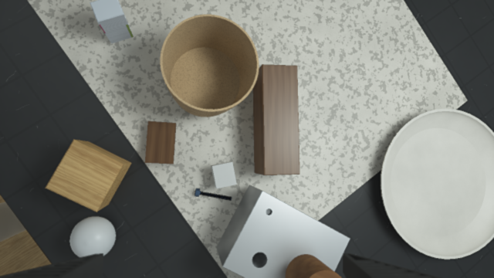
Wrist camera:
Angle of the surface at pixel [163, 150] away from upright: 90 degrees
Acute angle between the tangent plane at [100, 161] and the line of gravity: 90 degrees
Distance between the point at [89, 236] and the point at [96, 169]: 61 mm
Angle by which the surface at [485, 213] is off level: 29 degrees
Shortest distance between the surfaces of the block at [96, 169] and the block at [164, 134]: 15 mm
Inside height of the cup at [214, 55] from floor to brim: 72 mm
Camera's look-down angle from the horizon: 79 degrees
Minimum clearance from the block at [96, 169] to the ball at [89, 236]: 10 mm
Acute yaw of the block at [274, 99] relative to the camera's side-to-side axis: 89 degrees
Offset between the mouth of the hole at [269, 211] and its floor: 6 mm
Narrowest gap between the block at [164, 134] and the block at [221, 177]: 39 mm
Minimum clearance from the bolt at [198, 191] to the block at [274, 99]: 35 mm
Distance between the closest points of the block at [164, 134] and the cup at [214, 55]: 16 mm
